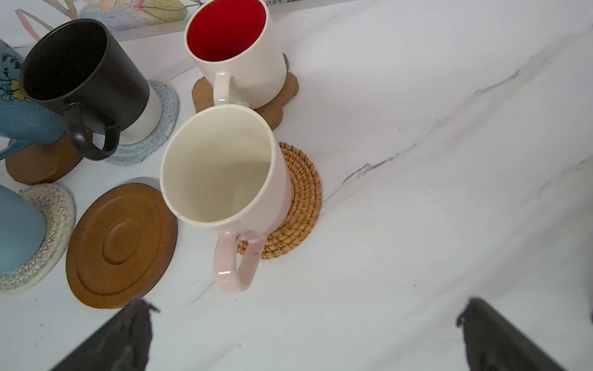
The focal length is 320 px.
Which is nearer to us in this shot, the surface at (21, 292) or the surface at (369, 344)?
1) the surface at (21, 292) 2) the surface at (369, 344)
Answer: 2
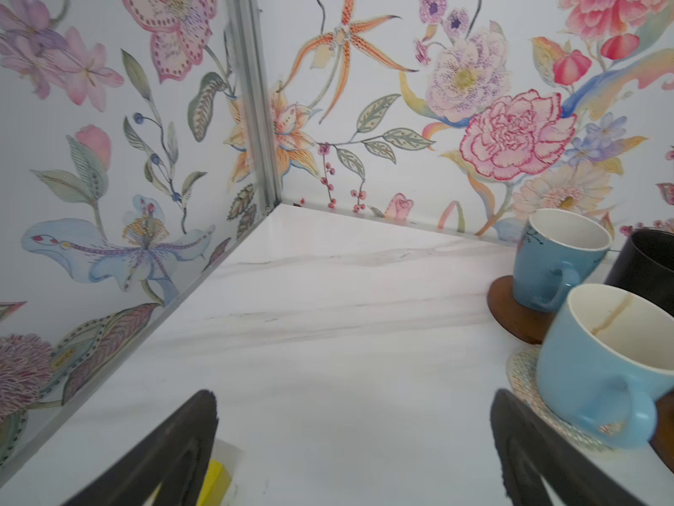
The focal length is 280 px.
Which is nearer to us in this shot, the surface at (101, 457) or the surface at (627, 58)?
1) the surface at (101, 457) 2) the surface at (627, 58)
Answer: 1
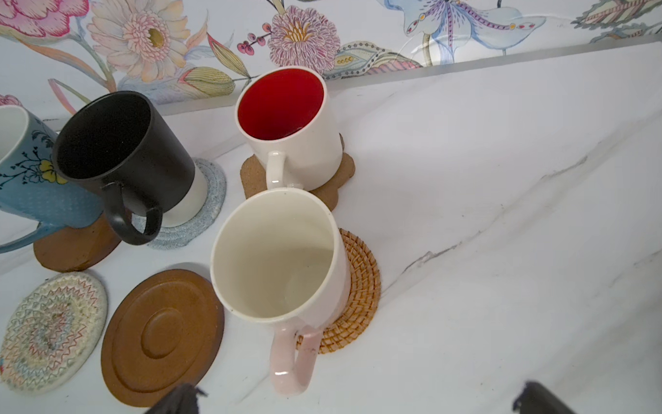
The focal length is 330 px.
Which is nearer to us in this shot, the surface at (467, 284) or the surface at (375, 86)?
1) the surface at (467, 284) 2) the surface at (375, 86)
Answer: 1
